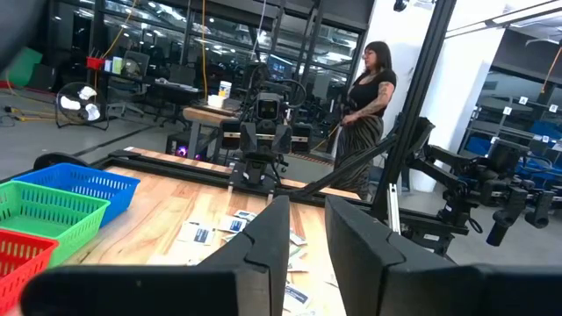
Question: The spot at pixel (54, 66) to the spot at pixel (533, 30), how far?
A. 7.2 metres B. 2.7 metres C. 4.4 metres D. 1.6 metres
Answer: A. 7.2 metres

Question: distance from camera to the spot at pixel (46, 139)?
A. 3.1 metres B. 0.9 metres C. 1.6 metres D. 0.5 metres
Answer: A. 3.1 metres

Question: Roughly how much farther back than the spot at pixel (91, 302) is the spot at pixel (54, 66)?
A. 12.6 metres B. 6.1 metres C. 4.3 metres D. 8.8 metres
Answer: C. 4.3 metres

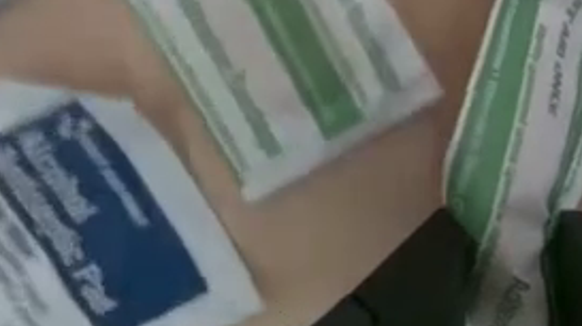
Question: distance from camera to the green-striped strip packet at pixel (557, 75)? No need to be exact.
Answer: 0.1 metres

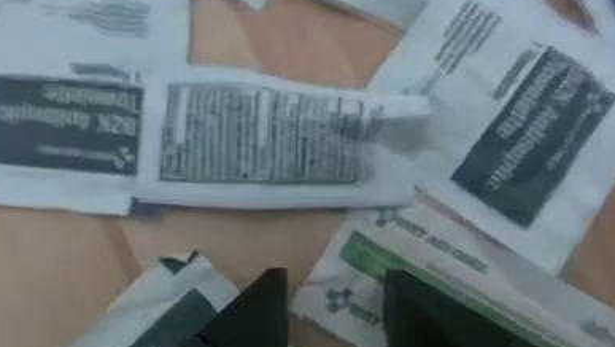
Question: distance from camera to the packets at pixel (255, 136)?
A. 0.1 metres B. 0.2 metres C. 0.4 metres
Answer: A. 0.1 metres

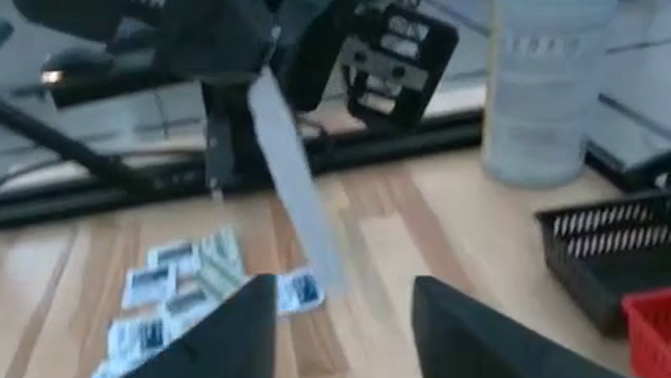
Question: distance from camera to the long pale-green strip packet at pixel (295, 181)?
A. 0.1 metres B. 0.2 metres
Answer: B. 0.2 metres

